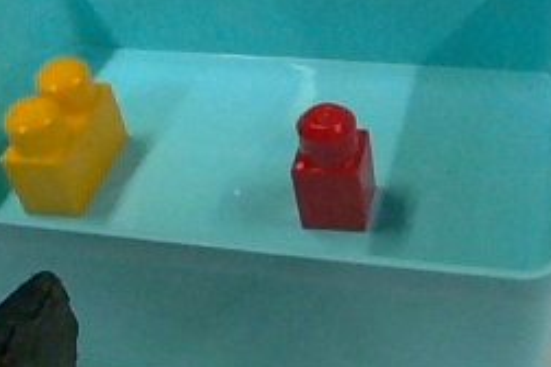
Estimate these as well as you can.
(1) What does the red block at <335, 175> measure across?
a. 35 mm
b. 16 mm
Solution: a. 35 mm
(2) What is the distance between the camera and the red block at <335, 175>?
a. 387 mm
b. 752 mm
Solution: a. 387 mm
